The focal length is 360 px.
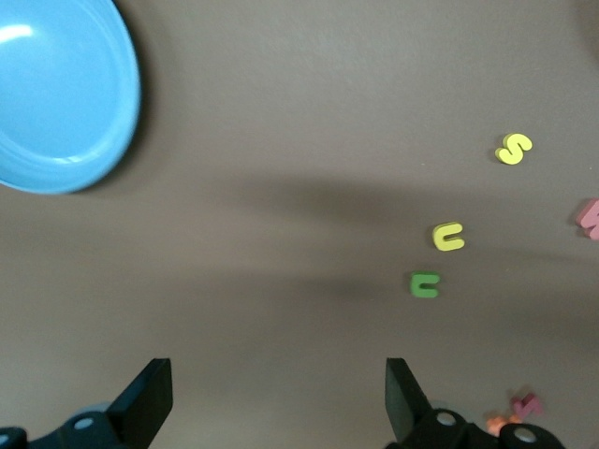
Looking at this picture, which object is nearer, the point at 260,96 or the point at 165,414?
the point at 165,414

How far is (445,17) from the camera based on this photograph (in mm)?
271

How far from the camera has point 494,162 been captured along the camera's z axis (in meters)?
0.300

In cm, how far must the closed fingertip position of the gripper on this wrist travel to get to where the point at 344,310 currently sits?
19.6

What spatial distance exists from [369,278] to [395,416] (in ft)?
0.690

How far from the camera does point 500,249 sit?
32.1 centimetres

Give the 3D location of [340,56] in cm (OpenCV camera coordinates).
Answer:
(3.0, -13.6, 28.6)

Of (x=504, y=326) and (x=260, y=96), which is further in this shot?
(x=504, y=326)

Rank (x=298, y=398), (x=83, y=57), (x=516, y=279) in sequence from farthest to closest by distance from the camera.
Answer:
(x=298, y=398) > (x=516, y=279) > (x=83, y=57)

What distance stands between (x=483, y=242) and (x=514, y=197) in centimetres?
4.6

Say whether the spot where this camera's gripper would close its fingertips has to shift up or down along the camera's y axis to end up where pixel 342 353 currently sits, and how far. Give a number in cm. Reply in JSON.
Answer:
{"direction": "down", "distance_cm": 6.4}

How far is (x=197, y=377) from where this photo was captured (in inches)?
15.48

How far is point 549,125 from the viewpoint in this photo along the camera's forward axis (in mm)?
287

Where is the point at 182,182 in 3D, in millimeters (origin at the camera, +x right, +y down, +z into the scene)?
(-108, -42, 328)

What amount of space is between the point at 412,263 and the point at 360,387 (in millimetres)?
148

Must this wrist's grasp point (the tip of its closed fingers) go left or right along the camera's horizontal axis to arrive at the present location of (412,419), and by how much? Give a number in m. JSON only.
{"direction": "right", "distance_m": 0.045}

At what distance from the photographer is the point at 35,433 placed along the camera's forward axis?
44.2 cm

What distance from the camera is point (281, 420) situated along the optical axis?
15.76 inches

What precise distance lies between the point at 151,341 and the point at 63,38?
293 millimetres

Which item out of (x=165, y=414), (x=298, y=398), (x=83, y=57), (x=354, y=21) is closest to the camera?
(x=165, y=414)

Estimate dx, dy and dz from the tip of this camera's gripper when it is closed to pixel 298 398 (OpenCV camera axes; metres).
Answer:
(0.006, 0.122, 0.225)

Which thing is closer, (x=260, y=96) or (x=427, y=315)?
(x=260, y=96)

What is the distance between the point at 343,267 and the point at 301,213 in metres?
0.064

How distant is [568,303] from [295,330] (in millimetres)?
256

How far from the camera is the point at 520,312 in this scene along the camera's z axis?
0.337 meters

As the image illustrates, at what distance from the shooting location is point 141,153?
32.4cm

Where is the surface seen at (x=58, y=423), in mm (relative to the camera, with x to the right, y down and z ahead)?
(-294, 234, 433)
